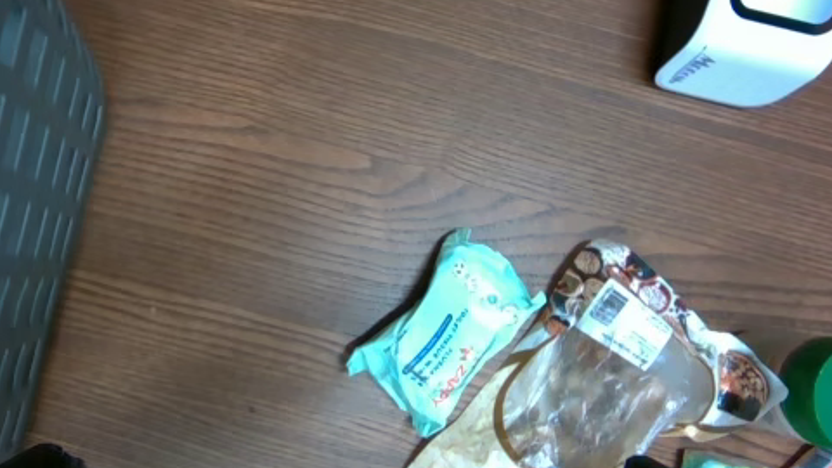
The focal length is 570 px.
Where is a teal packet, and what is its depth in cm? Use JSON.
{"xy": [430, 351], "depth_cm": 35.3}
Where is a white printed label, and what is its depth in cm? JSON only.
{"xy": [617, 321], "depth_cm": 35.4}
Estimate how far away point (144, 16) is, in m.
0.380
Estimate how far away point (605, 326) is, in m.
0.356
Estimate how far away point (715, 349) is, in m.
0.347
